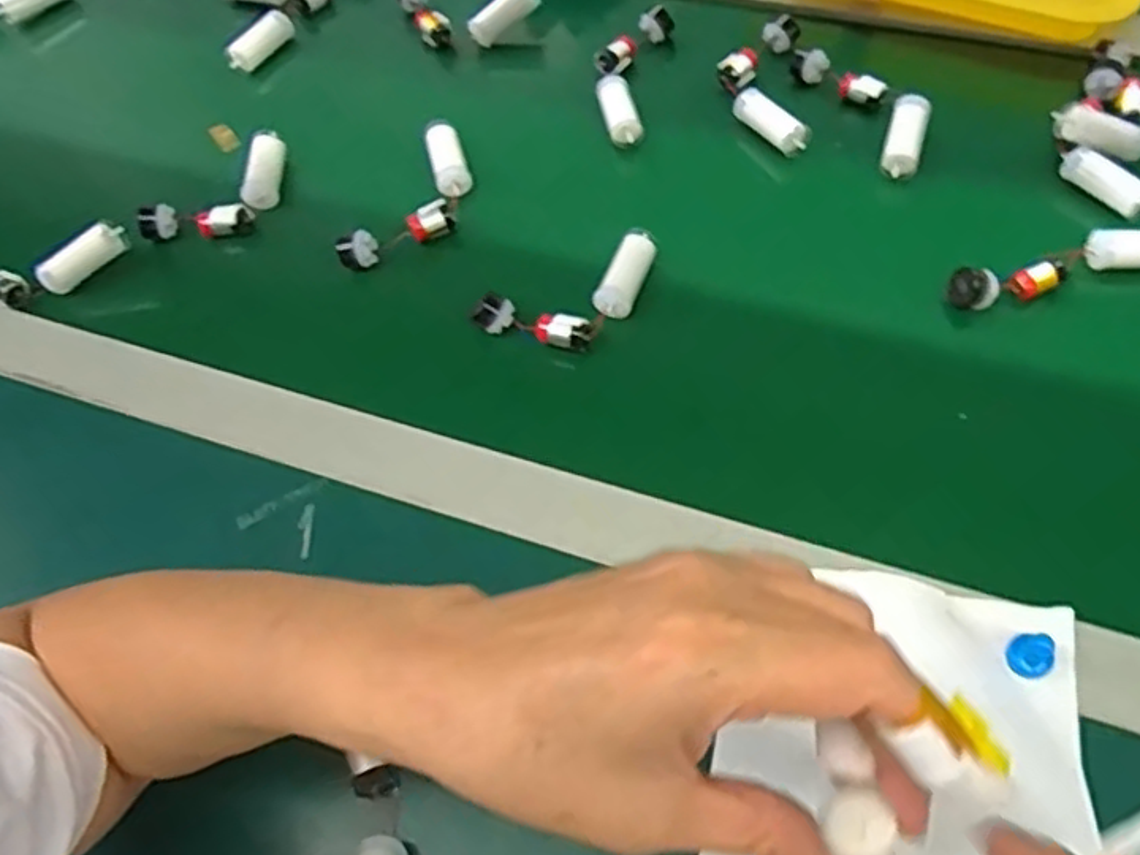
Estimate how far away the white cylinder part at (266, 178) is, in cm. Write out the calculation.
Edges: (270, 132), (257, 214)
Real size ≈ 5.3 cm
Size in pixels = sqrt((270 - 257)^2 + (214 - 132)^2) = 83 px
Focal length ≈ 890 px
Distance = focal length * real size / size in pixels = 890 * 5.3 / 83 = 56.8 cm
